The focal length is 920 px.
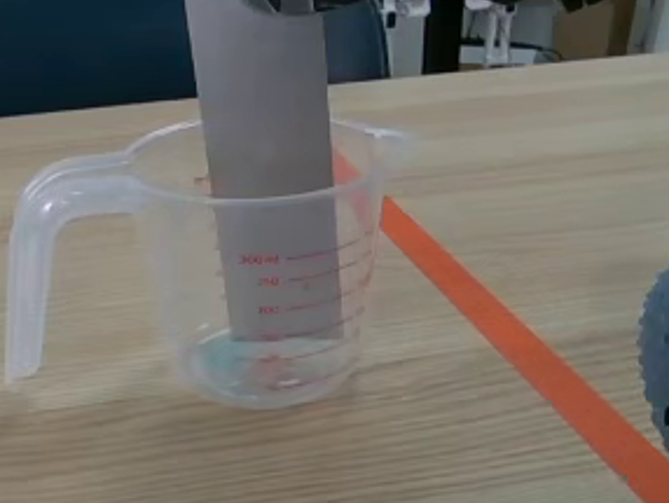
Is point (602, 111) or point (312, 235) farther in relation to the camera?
point (602, 111)

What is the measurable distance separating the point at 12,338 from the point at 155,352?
60 millimetres

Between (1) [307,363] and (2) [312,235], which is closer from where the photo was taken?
(2) [312,235]

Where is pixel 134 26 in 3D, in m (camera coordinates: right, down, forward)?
(-0.163, -0.183, 0.743)

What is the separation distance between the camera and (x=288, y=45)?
1.001 feet

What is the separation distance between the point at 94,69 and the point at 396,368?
1.550 ft

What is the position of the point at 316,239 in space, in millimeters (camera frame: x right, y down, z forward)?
(-6, -4, 301)

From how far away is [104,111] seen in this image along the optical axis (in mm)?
682

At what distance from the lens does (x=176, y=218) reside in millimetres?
294

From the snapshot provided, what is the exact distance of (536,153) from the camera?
23.59 inches

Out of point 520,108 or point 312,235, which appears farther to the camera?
point 520,108

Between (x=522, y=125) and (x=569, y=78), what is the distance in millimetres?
143

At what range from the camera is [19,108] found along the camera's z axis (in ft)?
2.35

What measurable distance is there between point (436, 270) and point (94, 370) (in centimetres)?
17.1

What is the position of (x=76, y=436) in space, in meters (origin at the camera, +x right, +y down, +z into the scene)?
(-0.090, 0.065, 0.310)

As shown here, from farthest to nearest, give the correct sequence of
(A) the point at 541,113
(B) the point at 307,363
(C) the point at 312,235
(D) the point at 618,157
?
(A) the point at 541,113
(D) the point at 618,157
(B) the point at 307,363
(C) the point at 312,235

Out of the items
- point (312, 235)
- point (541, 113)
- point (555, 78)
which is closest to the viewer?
point (312, 235)

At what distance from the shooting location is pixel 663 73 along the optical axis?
78.6 cm

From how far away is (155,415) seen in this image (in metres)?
0.33

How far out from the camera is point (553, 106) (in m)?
0.69

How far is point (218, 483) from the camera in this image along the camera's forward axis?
0.29 metres

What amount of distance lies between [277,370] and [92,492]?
79 millimetres
